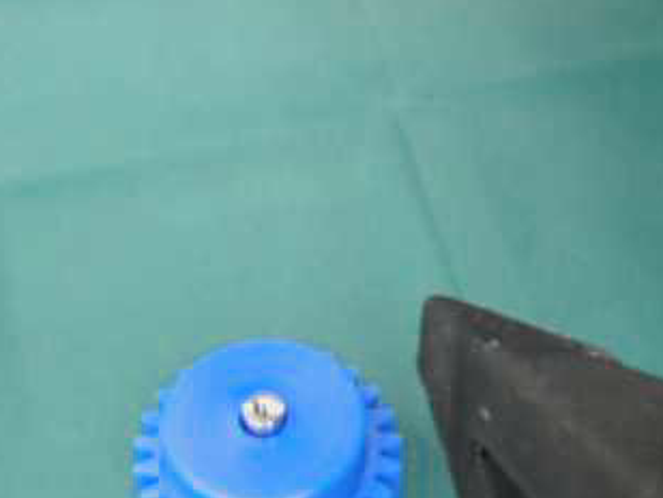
does pixel column 348, row 24 sit closer to the lens than pixel column 52, row 344 does
No

What's the as-the-crow-flies distance from pixel column 333, row 243 to pixel column 177, row 59? In inches, please.
4.8 in

From the camera's viewpoint, is pixel column 258, row 417 closer in than pixel column 177, row 59?
Yes

Pixel column 333, row 243 nearer to the lens than pixel column 228, row 421?
No

